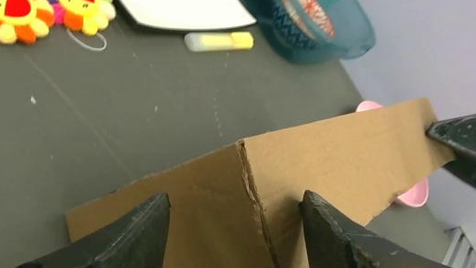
Judged from the camera's view, is the sentence 'the orange flower toy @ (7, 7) is not on the gripper's right' true or false?
a. true
b. false
Answer: a.
To keep a napkin apart from the orange flower toy, which side of the photo, left or right, should it be placed on?
a. right
b. left
Answer: a.
